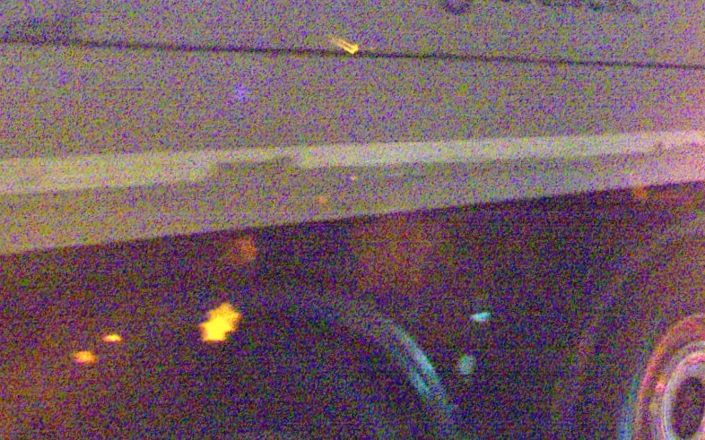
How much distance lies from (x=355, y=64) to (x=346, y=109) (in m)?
0.09

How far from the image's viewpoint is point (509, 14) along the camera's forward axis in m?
2.11

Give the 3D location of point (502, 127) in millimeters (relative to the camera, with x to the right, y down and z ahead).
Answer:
(369, -216, 2143)

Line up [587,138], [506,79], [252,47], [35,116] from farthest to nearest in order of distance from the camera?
[587,138], [506,79], [252,47], [35,116]

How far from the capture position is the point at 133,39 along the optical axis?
157 cm

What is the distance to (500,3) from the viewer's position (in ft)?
6.78

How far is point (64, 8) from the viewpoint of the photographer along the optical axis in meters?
1.58

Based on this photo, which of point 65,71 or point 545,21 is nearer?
point 65,71

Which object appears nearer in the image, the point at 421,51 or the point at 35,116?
the point at 35,116

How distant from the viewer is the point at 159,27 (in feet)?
5.19

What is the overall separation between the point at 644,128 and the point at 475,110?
643 mm

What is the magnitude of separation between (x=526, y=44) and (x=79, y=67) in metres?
1.13

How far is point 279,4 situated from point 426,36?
12.8 inches

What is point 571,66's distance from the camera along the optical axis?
229 centimetres

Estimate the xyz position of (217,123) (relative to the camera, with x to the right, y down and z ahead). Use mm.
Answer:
(-242, -173, 1659)

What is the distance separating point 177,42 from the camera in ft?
5.11

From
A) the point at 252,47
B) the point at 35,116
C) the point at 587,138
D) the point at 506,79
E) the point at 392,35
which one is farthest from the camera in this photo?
the point at 587,138

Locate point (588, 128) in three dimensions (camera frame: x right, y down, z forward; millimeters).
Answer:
(632, -231, 2315)

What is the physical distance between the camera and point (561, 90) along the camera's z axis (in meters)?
2.30

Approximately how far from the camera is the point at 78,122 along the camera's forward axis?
1.48m

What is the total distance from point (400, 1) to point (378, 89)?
0.20m

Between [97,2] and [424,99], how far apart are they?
0.71m

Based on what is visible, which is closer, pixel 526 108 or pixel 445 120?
pixel 445 120
